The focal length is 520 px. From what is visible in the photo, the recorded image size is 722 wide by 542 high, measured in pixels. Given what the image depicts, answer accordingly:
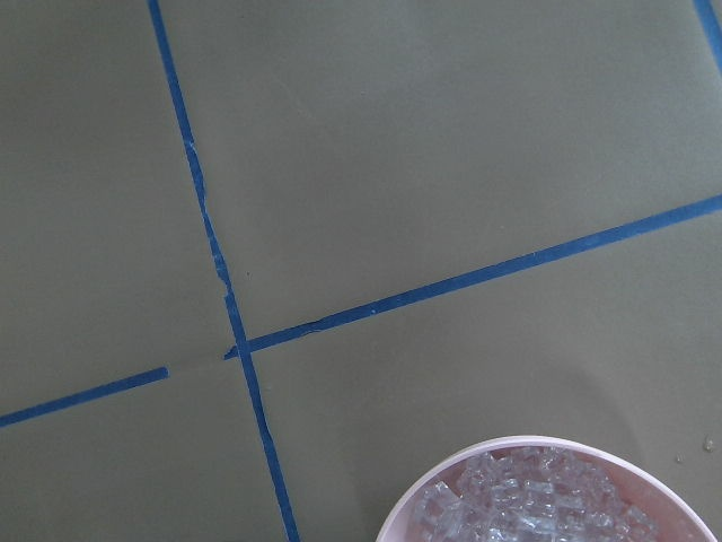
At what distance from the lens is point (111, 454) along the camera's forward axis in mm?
454

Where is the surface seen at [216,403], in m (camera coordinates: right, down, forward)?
(-0.122, 0.112, 0.435)

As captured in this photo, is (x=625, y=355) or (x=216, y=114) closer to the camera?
(x=625, y=355)

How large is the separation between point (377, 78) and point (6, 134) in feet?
1.171

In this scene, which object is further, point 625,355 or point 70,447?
point 70,447

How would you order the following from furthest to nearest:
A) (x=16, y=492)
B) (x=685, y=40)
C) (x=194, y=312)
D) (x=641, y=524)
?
(x=16, y=492)
(x=194, y=312)
(x=685, y=40)
(x=641, y=524)

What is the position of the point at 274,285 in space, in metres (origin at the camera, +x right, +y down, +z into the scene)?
(-0.072, 0.013, 0.428)

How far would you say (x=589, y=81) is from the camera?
0.382 meters

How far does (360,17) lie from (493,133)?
5.69 inches

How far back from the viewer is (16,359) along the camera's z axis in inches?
18.83

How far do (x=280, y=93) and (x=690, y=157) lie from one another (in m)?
0.314

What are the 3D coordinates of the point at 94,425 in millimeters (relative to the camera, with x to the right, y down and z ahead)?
(-236, 137, 459)

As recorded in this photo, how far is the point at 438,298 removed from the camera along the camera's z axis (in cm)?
40.0

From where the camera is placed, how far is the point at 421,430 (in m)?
0.399

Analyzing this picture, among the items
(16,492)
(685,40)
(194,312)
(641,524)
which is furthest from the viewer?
(16,492)

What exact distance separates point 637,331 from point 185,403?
1.178 ft

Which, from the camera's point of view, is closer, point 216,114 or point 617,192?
point 617,192

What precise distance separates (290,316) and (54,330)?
22.5cm

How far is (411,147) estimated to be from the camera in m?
0.408

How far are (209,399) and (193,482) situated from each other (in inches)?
2.81

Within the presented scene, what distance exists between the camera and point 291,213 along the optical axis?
42.7 cm

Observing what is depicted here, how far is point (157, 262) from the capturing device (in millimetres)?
452

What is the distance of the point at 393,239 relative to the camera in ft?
1.342
